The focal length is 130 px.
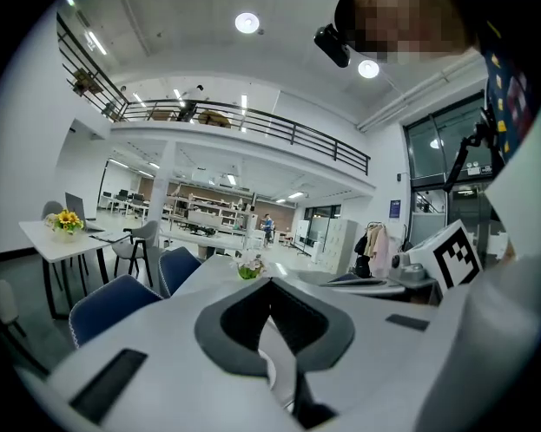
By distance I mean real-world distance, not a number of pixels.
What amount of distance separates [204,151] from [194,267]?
3.356 meters

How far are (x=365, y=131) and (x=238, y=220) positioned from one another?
5136 millimetres

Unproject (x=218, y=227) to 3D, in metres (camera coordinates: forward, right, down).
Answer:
(2.591, -1.074, 0.243)

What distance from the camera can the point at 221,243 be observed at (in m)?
2.951

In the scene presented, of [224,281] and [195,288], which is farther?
[224,281]

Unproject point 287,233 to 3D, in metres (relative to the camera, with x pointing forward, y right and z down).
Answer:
(6.365, 0.853, 0.876)

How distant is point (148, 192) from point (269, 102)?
19.972 feet

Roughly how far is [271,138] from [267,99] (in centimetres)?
232.4

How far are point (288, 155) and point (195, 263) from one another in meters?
2.690

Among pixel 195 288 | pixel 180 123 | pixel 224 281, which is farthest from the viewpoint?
pixel 180 123

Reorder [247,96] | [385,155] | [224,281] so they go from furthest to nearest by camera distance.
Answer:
1. [247,96]
2. [385,155]
3. [224,281]

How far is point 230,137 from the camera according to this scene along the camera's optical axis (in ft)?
7.857

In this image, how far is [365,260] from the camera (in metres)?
2.766

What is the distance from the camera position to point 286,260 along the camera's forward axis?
4.337 metres

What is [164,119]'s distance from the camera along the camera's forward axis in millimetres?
2311

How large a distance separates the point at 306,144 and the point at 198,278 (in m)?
3.504

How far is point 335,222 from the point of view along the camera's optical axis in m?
4.218

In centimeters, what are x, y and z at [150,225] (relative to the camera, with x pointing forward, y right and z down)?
(129.6, -149.4, 11.6)

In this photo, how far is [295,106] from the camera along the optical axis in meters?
3.118

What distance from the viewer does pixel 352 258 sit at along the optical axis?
361.6 cm

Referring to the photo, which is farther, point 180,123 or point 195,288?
point 180,123

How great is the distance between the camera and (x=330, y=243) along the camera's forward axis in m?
4.242

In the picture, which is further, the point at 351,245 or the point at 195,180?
the point at 351,245
